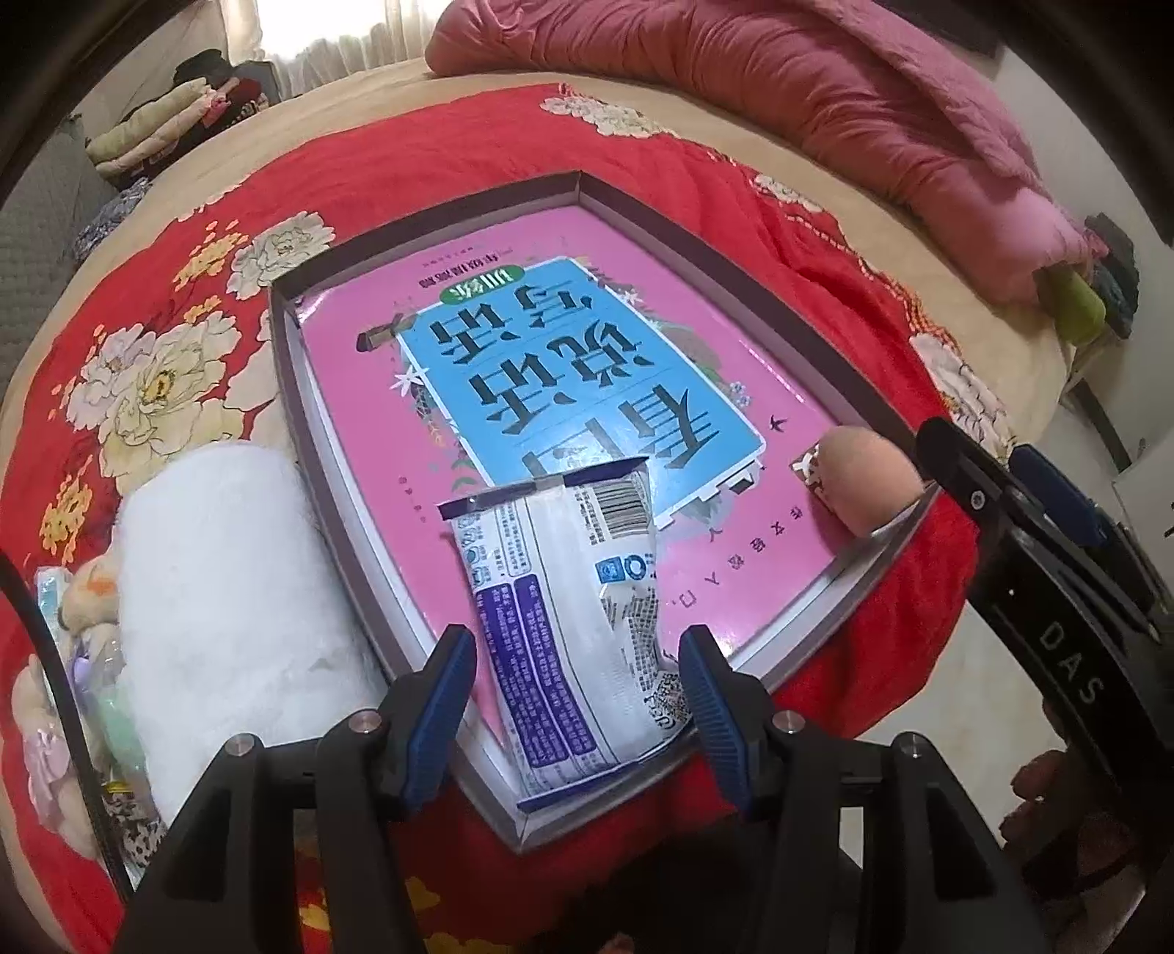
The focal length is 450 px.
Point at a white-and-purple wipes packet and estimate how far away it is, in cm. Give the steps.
Position in the image: (560, 551)
Endpoints: (488, 655), (658, 610)
Size in pixels = √((658 - 488)² + (655 - 610)²) = 176 px
Real size ≈ 5.2 cm
Distance from the camera = focal length × real size / size in pixels = 450 × 5.2 / 176 = 13.3 cm
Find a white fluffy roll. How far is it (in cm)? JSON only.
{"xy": [242, 634], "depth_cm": 8.6}
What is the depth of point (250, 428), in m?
0.186
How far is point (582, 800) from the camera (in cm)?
11.1
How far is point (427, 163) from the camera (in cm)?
32.8
